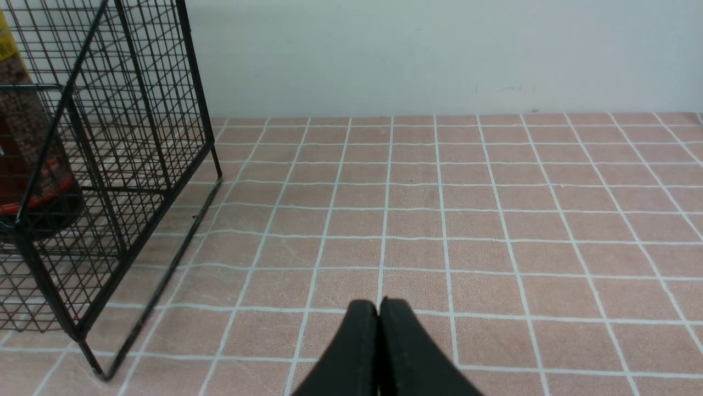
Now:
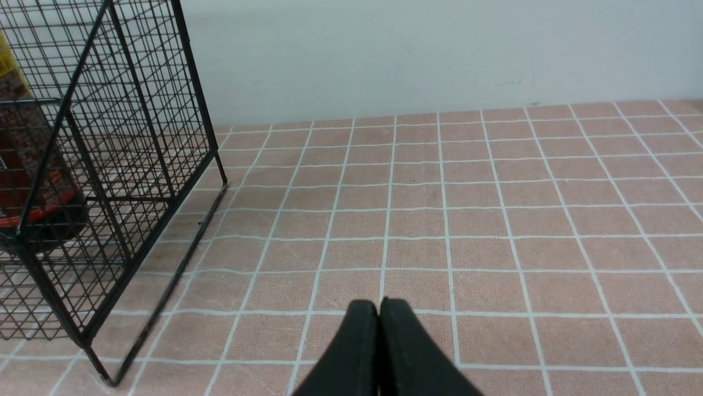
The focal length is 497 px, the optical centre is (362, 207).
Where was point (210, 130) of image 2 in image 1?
[207, 123]
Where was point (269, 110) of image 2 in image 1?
[266, 105]
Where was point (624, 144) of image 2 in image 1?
[618, 152]
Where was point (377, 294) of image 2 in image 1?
[375, 293]
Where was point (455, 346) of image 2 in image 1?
[454, 347]
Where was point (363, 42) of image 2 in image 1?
[363, 41]
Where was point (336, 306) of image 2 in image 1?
[334, 304]
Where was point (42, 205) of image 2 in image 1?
[39, 193]
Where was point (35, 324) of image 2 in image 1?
[25, 315]
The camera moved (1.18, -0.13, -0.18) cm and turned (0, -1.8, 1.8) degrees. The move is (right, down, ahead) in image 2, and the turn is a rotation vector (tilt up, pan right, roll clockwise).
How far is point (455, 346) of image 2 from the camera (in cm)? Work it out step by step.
Match in image 1: (454, 347)
Lens distortion: small
With the camera's turn undone = (454, 347) rotated by (0, 1.8, -1.8) degrees = (475, 345)
Disparity in x = 475 - 455 = 20 px
Pixels from centre = 475 - 362 = 113 px
Depth = (focal length * move right - pixels from centre * move ahead) / disparity = (497 * 1.18 - 113 * (-0.18)) / 20 = (586.46 - (-20.34)) / 20 = 606.8 / 20 = 30.3 cm
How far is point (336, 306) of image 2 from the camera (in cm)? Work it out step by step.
Match in image 1: (334, 304)
Lens distortion: small
With the camera's turn undone = (334, 304) rotated by (0, 1.8, -1.8) degrees = (353, 304)
Disparity in x = 353 - 336 = 17 px
Pixels from centre = 353 - 362 = -9 px
Depth = (focal length * move right - pixels from centre * move ahead) / disparity = (497 * 1.18 - (-9) * (-0.18)) / 17 = (586.46 - 1.62) / 17 = 584.84 / 17 = 34.4 cm
